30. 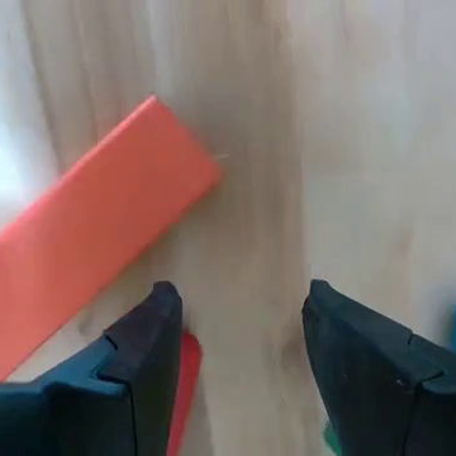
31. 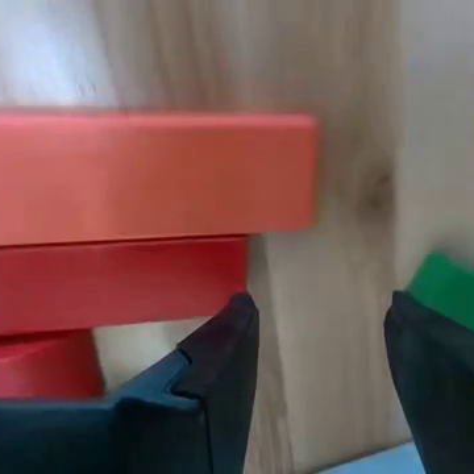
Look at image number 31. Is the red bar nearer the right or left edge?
left
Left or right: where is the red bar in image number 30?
left
